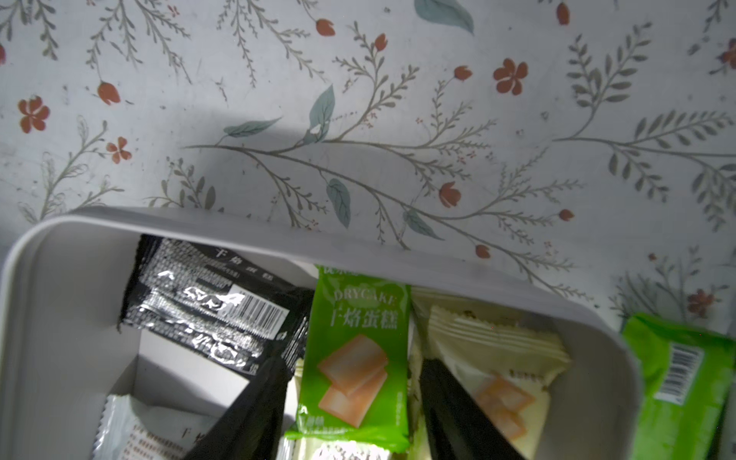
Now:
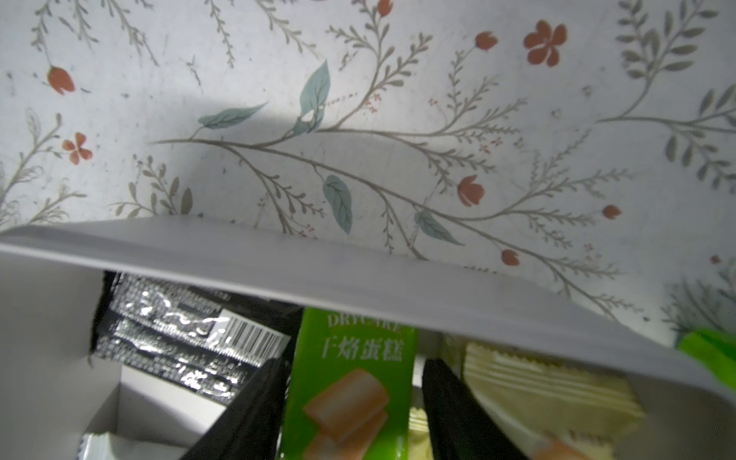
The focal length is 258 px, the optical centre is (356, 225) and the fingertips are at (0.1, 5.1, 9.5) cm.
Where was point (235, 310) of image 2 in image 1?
[243, 286]
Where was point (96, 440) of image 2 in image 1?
[119, 400]
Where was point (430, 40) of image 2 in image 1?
[417, 71]
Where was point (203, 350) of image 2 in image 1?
[215, 320]
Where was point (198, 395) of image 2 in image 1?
[209, 360]
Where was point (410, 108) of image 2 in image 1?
[400, 125]
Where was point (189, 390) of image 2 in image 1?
[201, 355]
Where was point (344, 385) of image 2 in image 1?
[350, 348]
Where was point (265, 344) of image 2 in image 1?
[267, 316]
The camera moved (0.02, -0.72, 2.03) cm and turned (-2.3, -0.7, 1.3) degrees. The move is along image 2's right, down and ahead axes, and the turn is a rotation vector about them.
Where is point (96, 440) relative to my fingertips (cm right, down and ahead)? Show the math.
Same point in image 1: (119, 400)
Lens distortion: small
Without the rotation = (119, 400) rotated by (2.3, 0.7, -1.3) degrees = (135, 389)
Disparity in y = 389 − 440 = -51 px
Pixels from centre = 389 − 225 = 164 px
Depth = (focal length × move down − pixels from centre × move ahead) / disparity = (258 × (-0.72) − 164 × 2.03) / (-51) = (-185.76 − 332.92) / (-51) = -518.68 / (-51) = 10.2 cm
Right of the camera ≈ -10.3 cm
Down from the camera ≈ 8.0 cm
Offset = (right, down, depth) − fingertips = (-10.3, 8.0, 10.2) − (0.1, 5.1, 9.5) = (-10.4, 2.9, 0.7) cm
Would closing now pinch that exact spot? no
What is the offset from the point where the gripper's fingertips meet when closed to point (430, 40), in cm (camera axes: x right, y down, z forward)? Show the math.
Same point in image 1: (417, 71)
Lens distortion: small
Without the rotation = (417, 71) rotated by (2.3, 0.7, -1.3) degrees = (418, 55)
Disparity in y = 55 − 40 = 15 px
Pixels from centre = 55 − 225 = -170 px
Depth = (focal length × move down − pixels from centre × move ahead) / disparity = (258 × (-0.72) − (-170) × 2.03) / 15 = (-185.76 − (-345.1)) / 15 = 159.34 / 15 = 10.6 cm
Right of the camera ≈ 3.0 cm
Down from the camera ≈ -7.1 cm
Offset = (right, down, depth) − fingertips = (3.0, -7.1, 10.6) − (0.1, 5.1, 9.5) = (2.9, -12.2, 1.1) cm
Would closing now pinch that exact spot? no
